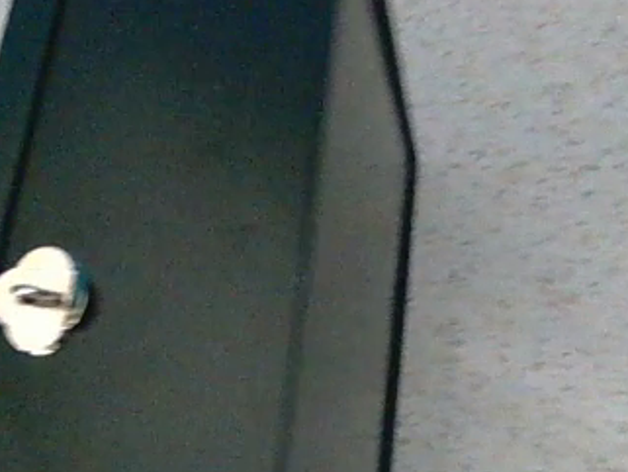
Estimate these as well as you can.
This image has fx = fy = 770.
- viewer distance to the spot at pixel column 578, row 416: 11.6 in
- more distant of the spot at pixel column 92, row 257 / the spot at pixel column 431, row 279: the spot at pixel column 431, row 279
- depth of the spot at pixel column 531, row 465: 11.4 in
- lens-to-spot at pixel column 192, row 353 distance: 5.9 in
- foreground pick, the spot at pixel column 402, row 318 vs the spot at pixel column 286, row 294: the spot at pixel column 286, row 294
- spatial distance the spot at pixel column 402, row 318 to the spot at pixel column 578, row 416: 3.0 in
